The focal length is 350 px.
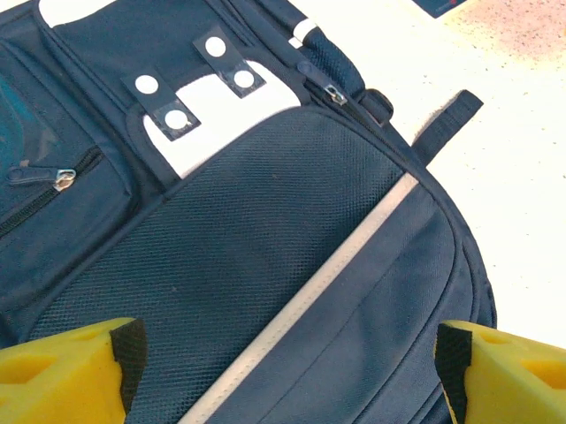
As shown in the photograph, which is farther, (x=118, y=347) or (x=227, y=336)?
(x=227, y=336)

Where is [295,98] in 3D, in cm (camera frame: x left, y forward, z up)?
(-1.0, 26.1, 8.6)

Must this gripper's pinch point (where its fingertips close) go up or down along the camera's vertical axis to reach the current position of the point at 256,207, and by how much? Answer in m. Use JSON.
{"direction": "up", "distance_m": 0.037}

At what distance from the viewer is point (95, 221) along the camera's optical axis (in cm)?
21.3

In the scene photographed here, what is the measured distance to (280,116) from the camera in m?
0.24

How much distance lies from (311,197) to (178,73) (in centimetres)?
13.8

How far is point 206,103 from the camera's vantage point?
0.810ft

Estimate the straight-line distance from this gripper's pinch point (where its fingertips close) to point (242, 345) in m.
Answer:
0.10

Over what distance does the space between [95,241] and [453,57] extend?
1.264 feet

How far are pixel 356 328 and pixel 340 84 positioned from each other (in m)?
0.20

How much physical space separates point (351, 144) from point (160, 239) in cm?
13.9

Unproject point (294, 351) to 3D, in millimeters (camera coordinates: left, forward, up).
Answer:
(-6, 187, -76)

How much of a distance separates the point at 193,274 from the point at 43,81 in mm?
181

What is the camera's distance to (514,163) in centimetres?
32.8

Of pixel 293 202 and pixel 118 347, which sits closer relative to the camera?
pixel 118 347

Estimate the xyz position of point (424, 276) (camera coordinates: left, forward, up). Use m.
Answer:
(-0.090, 0.217, -0.041)

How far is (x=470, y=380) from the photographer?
7.6cm

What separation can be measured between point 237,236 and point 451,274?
0.14 m

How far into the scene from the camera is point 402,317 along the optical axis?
208 millimetres

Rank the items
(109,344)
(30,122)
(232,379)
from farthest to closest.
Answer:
(30,122) → (232,379) → (109,344)

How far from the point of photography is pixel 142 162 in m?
0.23

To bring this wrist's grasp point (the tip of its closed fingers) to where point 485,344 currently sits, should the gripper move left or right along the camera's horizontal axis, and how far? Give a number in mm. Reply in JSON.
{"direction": "right", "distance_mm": 42}

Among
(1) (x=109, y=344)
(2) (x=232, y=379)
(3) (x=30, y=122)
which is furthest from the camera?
(3) (x=30, y=122)

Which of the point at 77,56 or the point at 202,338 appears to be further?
the point at 77,56

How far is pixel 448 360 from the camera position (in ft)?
0.28

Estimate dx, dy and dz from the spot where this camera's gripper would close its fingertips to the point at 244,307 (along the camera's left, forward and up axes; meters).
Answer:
(0.023, 0.098, -0.019)

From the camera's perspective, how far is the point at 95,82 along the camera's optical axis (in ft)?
0.79
